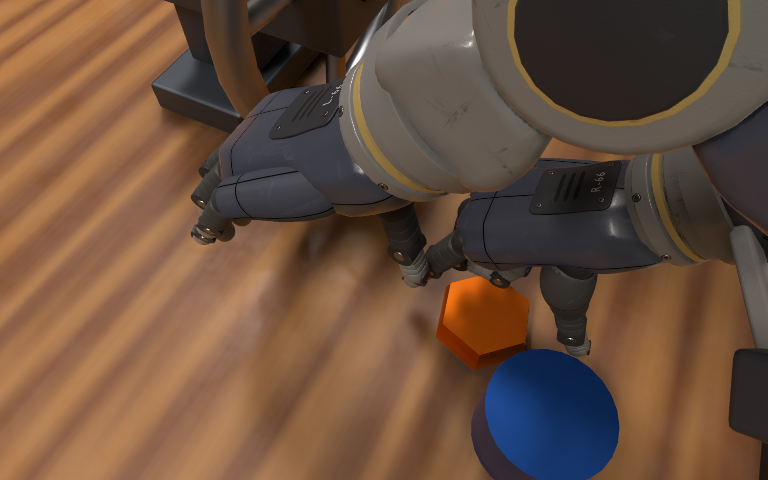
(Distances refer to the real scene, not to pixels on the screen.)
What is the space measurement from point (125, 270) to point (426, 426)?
25.8 cm

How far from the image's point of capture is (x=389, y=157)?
0.174m

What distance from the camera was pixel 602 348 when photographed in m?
0.382

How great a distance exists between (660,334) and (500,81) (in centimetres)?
33.1

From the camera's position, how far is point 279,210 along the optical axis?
0.715ft

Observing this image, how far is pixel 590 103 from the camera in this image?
4.56 inches

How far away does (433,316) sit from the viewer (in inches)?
15.51

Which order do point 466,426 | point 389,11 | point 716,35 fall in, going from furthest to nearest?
point 389,11
point 466,426
point 716,35

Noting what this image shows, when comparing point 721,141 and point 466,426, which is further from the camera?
point 466,426

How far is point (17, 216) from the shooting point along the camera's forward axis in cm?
43.9

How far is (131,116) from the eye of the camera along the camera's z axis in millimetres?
503

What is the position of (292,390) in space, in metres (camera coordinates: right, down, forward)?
(-0.063, 0.103, 0.363)

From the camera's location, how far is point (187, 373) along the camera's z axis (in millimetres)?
369

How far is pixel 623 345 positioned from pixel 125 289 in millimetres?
373

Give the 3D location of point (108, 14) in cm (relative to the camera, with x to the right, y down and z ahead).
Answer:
(-30.6, -25.1, 58.8)

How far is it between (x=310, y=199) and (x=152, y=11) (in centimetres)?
50.7

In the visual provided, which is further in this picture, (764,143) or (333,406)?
(333,406)

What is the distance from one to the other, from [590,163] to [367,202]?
5.88 inches

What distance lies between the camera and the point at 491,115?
14.0 cm

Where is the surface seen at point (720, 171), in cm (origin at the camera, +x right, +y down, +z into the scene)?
(7.6, -1.5, 11.9)

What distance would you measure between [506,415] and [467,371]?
7.1 cm

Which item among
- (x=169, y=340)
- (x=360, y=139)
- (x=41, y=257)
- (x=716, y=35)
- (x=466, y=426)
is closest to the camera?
(x=716, y=35)

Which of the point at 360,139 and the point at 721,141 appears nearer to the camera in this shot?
the point at 721,141
